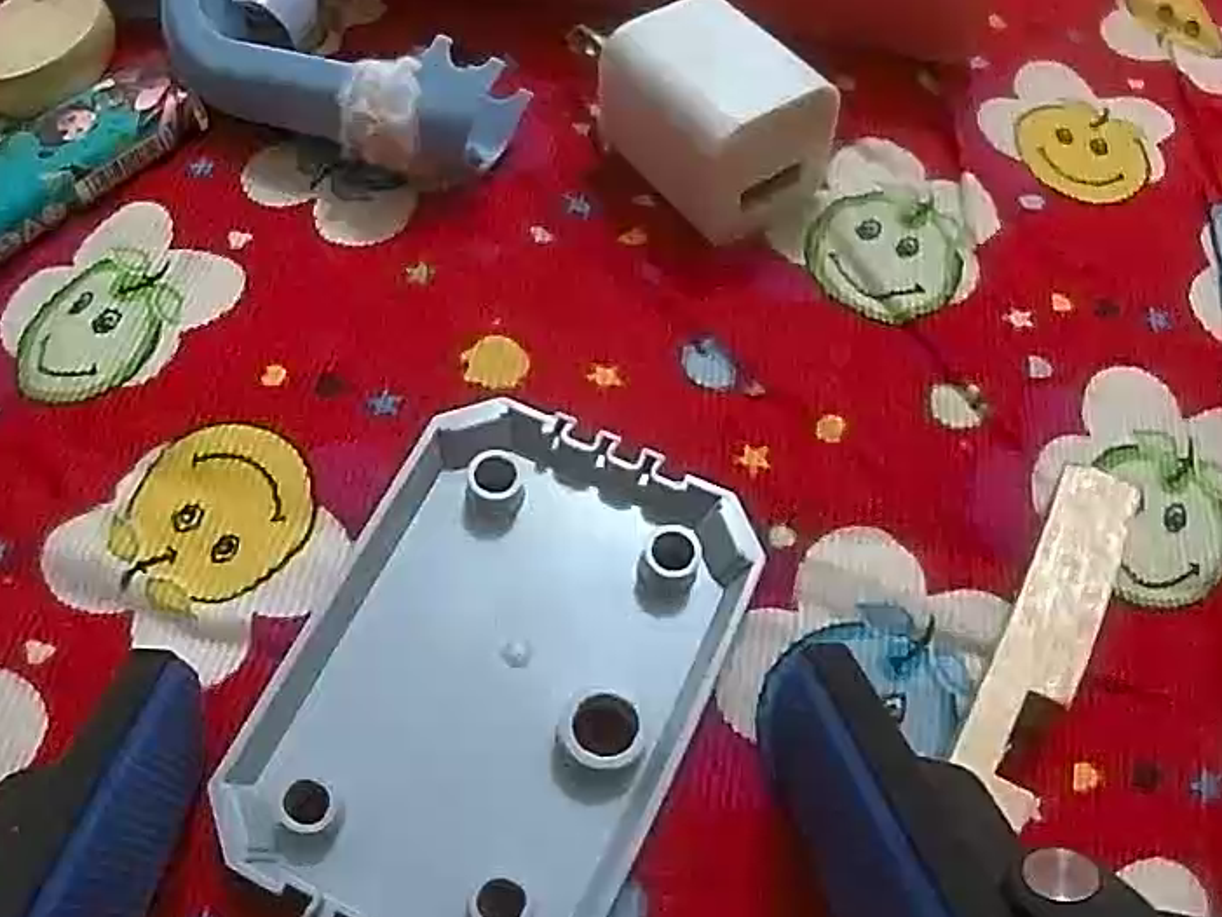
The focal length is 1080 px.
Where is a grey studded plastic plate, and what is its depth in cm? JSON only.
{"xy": [457, 760], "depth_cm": 11.6}
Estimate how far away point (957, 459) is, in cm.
13.7
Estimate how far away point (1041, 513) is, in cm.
13.1
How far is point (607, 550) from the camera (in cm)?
12.9
